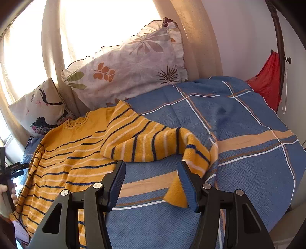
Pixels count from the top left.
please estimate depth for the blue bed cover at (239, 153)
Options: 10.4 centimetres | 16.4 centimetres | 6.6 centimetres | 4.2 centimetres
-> 16.4 centimetres
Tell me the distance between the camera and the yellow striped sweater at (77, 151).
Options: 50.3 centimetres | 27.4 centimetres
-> 27.4 centimetres
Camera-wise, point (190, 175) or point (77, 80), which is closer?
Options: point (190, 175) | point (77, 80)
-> point (190, 175)
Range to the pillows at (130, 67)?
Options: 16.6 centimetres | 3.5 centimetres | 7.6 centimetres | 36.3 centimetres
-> 36.3 centimetres
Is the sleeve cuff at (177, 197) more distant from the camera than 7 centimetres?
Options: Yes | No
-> Yes
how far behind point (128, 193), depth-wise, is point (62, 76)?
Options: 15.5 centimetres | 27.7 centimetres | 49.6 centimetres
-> 15.5 centimetres
